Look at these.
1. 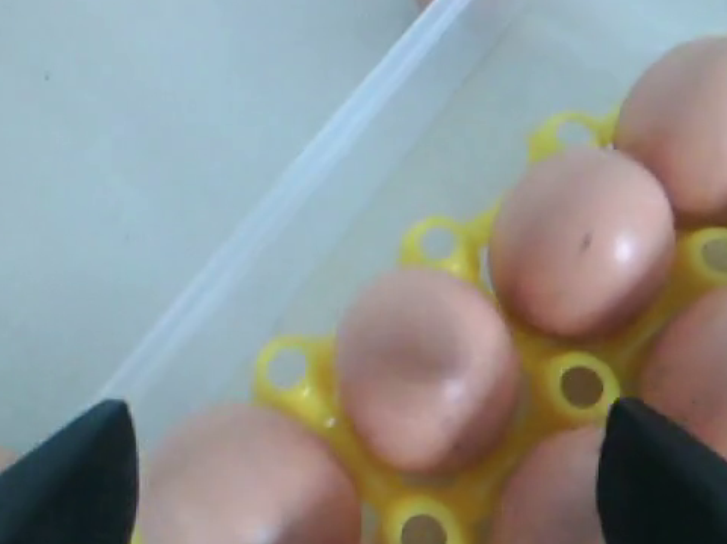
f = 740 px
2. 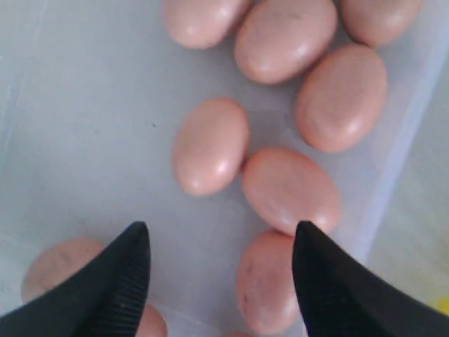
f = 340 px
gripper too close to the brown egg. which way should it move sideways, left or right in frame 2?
Left.

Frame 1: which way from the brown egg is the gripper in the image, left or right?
Right.

